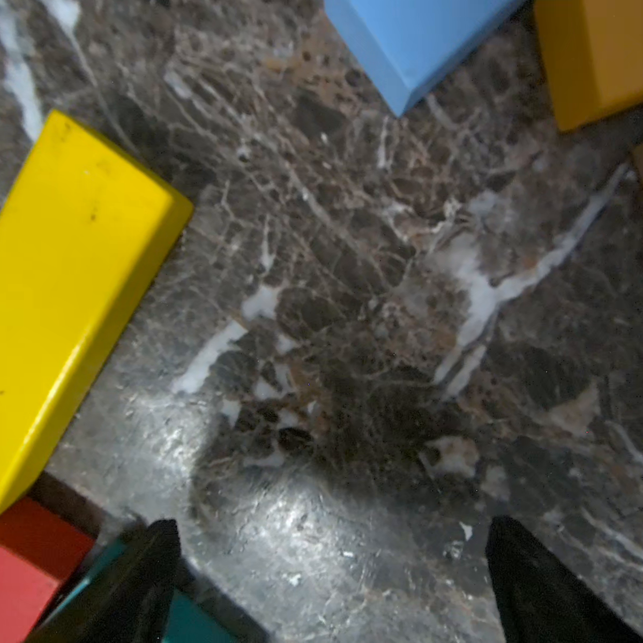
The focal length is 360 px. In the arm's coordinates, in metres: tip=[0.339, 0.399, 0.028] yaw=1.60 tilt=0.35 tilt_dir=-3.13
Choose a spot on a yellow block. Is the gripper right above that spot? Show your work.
Yellow block: at (91, 222)
Going straight down, the gripper lands at: (328, 512)
Error right in the image: about -0.052 m
Error up in the image: about 0.074 m
Image right, in the arm's axes = (cos(yaw), sin(yaw)) = (cos(1.60), sin(1.60)) = (-0.029, 1.000)
Image up, in the arm's axes = (-sin(yaw), cos(yaw)) = (-1.000, -0.029)
Move = error right * image right + error up * image up = -0.052 * (-0.029, 1.000) + 0.074 * (-1.000, -0.029) = (-0.072, -0.054) m
Target = tip + move = (0.339, 0.399) + (-0.072, -0.054) = (0.267, 0.345) m
Distance to move = sqrt((-0.072)^2 + (-0.054)^2) = 0.090 m
Lined up (within 0.02 m)? 0.090 >= 0.02, so no
